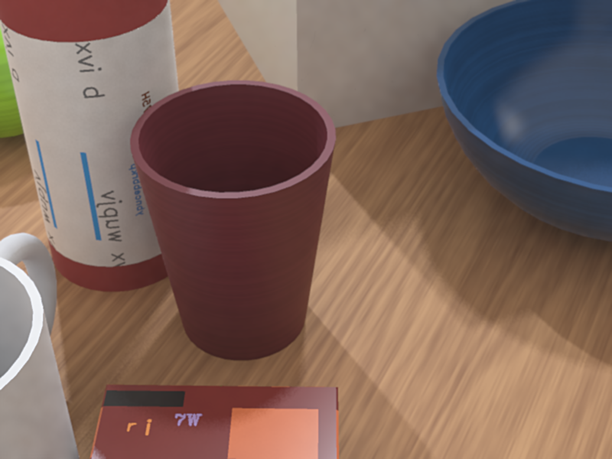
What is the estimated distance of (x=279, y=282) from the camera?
1.231ft

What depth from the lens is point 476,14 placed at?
1.690ft

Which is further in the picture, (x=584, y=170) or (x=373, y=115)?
(x=373, y=115)

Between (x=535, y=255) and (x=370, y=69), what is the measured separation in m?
0.132

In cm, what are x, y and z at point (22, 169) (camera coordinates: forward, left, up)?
(50.3, 14.2, 3.0)

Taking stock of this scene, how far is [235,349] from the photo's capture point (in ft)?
1.306

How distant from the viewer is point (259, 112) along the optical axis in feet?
1.298

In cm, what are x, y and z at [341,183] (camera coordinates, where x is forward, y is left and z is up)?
(49.3, -1.7, 2.3)

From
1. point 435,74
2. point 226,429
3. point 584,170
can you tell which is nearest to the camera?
point 226,429

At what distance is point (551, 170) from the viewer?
1.621ft

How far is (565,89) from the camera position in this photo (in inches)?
20.71

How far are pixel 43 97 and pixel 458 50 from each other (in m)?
0.209

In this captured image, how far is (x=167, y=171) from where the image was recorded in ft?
1.286

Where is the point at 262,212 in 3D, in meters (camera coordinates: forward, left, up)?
(0.343, 0.015, 0.006)

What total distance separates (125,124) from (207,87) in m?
0.035

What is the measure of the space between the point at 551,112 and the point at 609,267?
0.109 metres

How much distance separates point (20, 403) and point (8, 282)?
4.9 cm

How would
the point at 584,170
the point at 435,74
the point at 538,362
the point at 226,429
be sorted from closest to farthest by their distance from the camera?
the point at 226,429 → the point at 538,362 → the point at 584,170 → the point at 435,74

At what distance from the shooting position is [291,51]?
0.503m

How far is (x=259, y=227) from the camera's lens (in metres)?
0.349

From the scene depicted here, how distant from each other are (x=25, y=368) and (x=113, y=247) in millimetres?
130

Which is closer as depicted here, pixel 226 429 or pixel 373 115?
pixel 226 429
